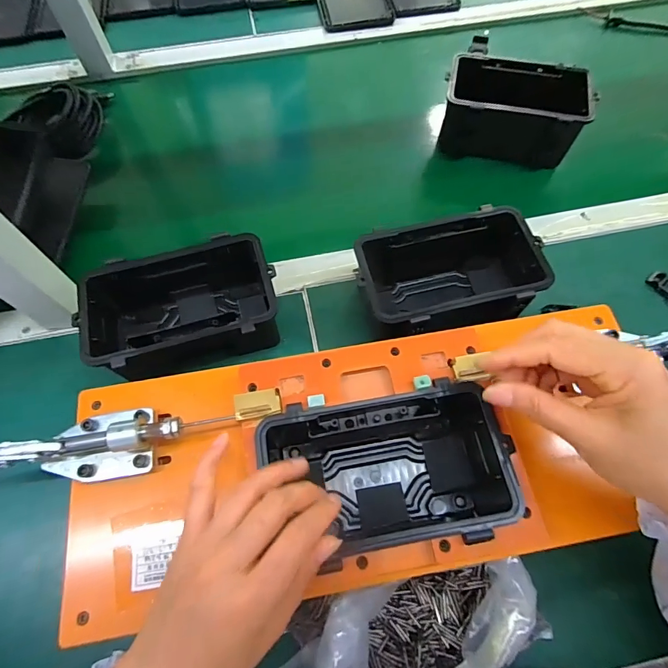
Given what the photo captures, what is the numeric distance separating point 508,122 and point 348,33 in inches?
13.37

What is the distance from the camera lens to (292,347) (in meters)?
0.44

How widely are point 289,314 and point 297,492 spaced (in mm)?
233

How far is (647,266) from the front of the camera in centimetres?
50.2

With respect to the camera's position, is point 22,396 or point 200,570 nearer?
point 200,570

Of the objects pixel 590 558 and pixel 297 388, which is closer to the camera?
pixel 297 388

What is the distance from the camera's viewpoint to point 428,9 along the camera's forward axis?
67.8 cm

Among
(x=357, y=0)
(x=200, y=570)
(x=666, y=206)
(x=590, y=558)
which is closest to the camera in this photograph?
(x=200, y=570)

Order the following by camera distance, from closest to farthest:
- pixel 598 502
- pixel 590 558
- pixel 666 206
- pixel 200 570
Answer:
pixel 200 570, pixel 598 502, pixel 590 558, pixel 666 206

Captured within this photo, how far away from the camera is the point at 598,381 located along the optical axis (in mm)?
227

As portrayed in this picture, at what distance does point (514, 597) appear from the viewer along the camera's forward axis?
301 millimetres

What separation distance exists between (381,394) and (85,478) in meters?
0.23

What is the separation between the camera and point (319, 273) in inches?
19.03

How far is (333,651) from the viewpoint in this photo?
29.8 cm

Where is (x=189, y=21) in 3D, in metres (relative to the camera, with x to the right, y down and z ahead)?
(-0.240, -0.519, 0.678)

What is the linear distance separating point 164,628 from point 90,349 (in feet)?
0.76

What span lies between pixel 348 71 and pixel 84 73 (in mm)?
411

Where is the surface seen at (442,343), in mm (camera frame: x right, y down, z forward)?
(88, 8, 331)

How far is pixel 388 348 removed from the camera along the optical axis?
33.1 cm

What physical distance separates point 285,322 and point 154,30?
57.8 centimetres

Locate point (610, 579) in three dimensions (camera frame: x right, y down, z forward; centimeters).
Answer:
(24.2, 21.5, 35.8)

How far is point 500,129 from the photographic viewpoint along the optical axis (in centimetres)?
51.8

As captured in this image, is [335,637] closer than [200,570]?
No
